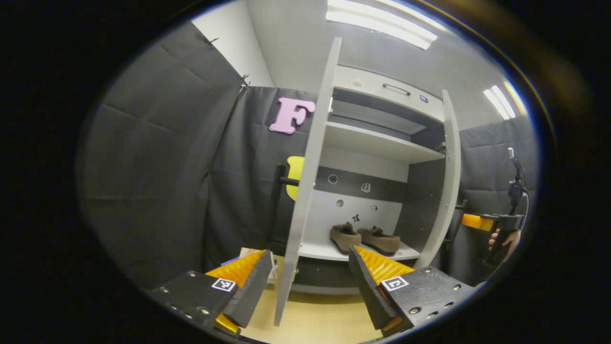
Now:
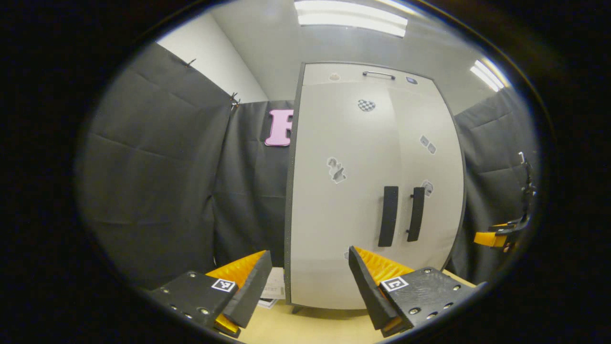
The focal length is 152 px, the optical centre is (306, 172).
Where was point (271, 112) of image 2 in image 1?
[280, 99]
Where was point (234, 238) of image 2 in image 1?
[226, 218]
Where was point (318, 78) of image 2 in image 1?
[342, 81]
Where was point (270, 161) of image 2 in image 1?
[272, 146]
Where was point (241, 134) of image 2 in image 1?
[247, 116]
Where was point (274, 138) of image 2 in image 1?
[279, 124]
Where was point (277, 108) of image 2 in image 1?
[286, 96]
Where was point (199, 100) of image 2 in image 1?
[212, 77]
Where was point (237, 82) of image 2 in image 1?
[249, 65]
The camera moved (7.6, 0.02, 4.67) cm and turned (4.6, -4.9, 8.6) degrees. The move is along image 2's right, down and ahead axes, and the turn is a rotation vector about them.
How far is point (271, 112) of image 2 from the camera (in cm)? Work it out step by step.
Same point in image 1: (280, 99)
Lens distortion: too large to triangulate
Depth by eye ≈ 112.0 cm
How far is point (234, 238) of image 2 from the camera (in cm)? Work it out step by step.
Same point in image 1: (226, 218)
Lens distortion: too large to triangulate
Depth by eye ≈ 86.9 cm
